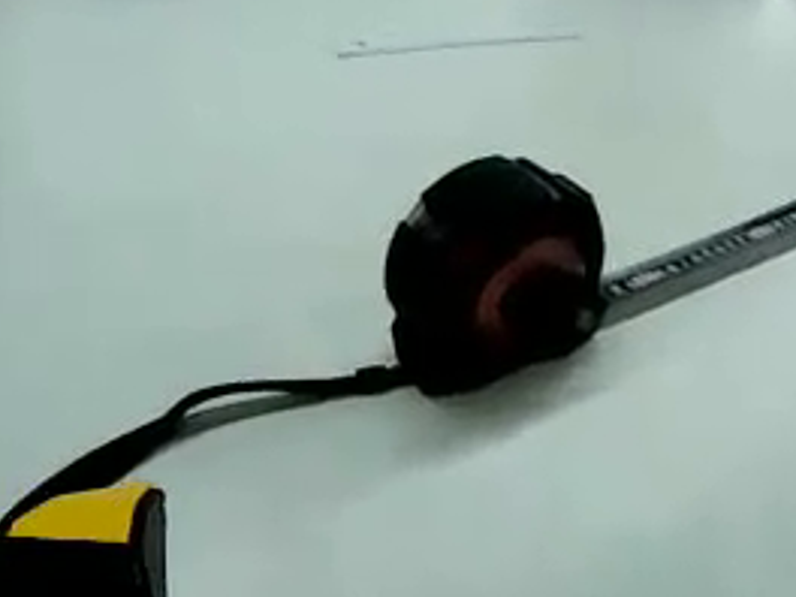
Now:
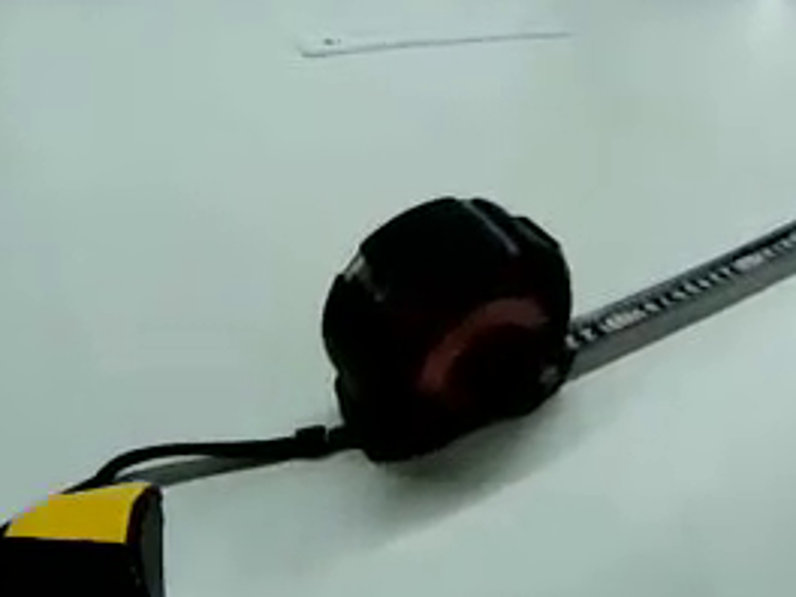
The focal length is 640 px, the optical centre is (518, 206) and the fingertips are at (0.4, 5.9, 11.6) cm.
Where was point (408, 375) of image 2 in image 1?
[466, 307]
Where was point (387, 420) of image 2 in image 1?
[440, 356]
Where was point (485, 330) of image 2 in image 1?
[531, 269]
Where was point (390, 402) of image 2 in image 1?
[445, 337]
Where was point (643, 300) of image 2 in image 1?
[665, 262]
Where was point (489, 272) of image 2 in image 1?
[536, 213]
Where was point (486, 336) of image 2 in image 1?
[532, 275]
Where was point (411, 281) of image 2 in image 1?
[467, 222]
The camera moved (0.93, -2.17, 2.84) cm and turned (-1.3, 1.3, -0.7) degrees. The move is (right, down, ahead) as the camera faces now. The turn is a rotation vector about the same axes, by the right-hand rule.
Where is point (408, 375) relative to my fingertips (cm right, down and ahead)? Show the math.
Match in image 1: (466, 307)
Lens distortion: small
With the camera's turn undone = (466, 307) rotated by (1.3, -1.3, 0.7) degrees = (450, 292)
Disparity in y = 292 - 375 = -83 px
Pixels from centre = 292 - 206 = 86 px
Depth = (focal length * move down - pixels from centre * move ahead) / disparity = (640 * (-2.17) - 86 * 2.84) / (-83) = (-1388.8 - 244.24) / (-83) = -1633.04 / (-83) = 19.7 cm
Right of the camera ≈ -3.5 cm
Down from the camera ≈ 5.4 cm
From the fingertips = (right, down, depth) - fingertips = (-3.5, 5.4, 19.7) - (0.4, 5.9, 11.6) = (-3.9, -0.5, 8.1) cm
Would the fingertips close on that exact spot? no
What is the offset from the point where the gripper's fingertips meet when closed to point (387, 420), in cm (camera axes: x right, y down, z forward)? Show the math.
Match in image 1: (440, 356)
Lens distortion: too large to triangulate
Depth ≈ 19.9 cm
Right of the camera ≈ -4.3 cm
Down from the camera ≈ 7.0 cm
From the fingertips = (right, down, depth) - fingertips = (-4.3, 7.0, 19.9) - (0.4, 5.9, 11.6) = (-4.7, 1.1, 8.3) cm
Would the fingertips close on that exact spot? no
